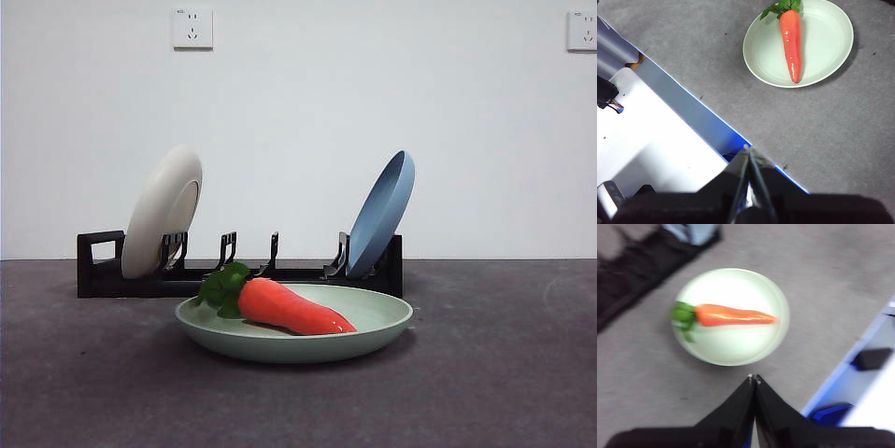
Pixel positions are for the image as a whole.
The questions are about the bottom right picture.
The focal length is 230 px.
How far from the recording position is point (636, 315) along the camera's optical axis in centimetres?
45.4

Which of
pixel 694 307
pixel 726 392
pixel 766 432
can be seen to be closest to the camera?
pixel 766 432

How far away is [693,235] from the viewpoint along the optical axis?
0.473 m

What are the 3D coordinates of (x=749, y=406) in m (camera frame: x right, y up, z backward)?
(0.002, -0.032, -0.105)

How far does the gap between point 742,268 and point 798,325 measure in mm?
171

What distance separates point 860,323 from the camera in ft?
1.366

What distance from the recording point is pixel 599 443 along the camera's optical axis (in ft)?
1.189

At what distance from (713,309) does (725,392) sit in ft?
0.473

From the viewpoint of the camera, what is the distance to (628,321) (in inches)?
17.71

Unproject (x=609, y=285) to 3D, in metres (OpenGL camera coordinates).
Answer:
(-0.267, 0.100, -0.466)

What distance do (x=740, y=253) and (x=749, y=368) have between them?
0.260m

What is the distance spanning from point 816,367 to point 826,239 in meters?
0.298

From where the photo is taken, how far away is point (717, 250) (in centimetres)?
51.1

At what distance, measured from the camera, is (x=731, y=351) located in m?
0.404

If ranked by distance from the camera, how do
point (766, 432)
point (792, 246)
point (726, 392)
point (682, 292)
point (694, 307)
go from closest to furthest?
point (766, 432)
point (726, 392)
point (694, 307)
point (682, 292)
point (792, 246)

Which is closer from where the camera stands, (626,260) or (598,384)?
(598,384)

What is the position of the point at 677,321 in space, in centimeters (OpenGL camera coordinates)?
(-11.8, 2.4, -40.8)

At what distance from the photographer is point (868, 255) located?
18.88 inches

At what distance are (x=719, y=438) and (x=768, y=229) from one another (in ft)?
1.793

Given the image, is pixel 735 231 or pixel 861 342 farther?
pixel 735 231

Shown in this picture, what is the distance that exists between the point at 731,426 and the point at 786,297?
397mm

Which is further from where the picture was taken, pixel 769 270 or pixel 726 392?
pixel 769 270

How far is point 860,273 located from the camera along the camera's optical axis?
18.14 inches
